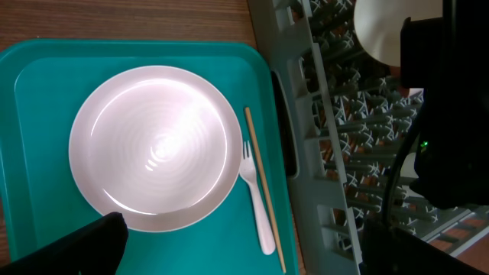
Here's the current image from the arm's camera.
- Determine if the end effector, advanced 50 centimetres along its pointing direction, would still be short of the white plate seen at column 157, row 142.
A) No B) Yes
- A
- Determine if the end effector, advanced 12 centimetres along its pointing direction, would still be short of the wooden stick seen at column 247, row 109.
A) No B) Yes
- B
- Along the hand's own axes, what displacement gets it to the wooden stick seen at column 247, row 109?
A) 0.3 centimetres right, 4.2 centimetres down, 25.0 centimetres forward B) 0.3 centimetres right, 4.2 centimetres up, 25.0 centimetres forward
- A
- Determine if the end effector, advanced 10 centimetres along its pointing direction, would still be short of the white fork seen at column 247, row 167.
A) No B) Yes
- B
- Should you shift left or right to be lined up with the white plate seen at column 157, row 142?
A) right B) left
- B
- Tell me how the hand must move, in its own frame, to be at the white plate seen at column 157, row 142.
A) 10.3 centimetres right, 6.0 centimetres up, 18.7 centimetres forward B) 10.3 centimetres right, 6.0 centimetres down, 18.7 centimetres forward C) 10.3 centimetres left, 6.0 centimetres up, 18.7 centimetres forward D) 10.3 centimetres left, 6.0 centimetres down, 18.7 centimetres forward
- D
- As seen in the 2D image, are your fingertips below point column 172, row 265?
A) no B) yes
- A
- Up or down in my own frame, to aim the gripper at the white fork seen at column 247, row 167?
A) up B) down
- B
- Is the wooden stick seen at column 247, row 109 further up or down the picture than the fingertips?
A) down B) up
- B
